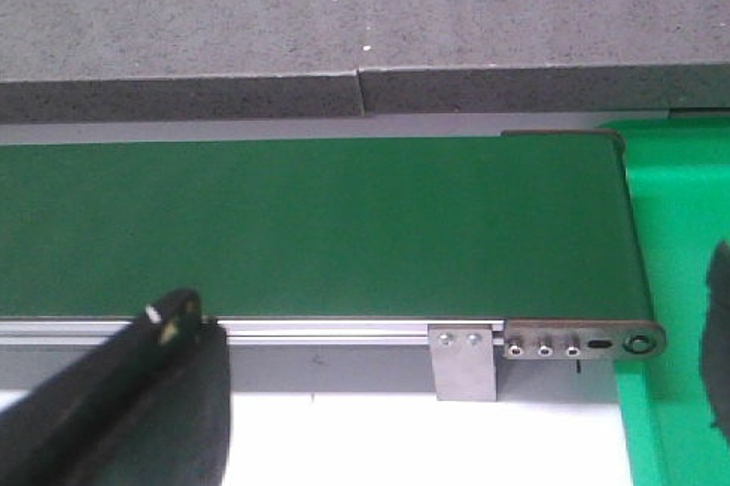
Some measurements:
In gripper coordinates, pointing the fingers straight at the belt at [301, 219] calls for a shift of 91 millimeters to the left and 132 millimeters down.
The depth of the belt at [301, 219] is 442 millimeters.
